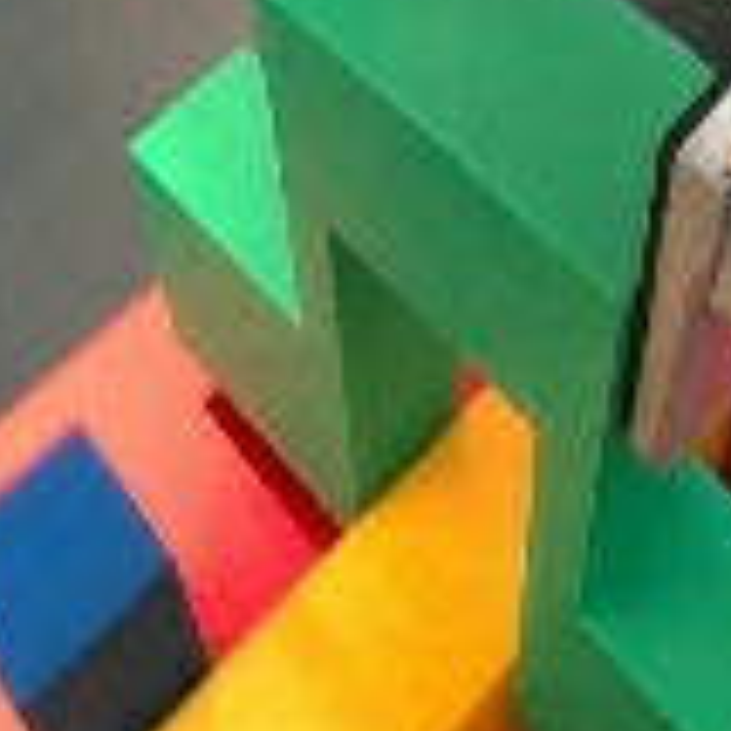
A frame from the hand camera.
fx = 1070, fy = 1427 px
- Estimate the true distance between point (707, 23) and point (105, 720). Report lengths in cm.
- 27.4 cm
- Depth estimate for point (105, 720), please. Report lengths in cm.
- 18.0 cm
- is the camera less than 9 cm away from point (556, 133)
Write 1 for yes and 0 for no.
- 0
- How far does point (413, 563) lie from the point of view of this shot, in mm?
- 200 mm
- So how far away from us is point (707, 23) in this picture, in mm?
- 359 mm
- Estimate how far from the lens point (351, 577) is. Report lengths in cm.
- 20.0 cm
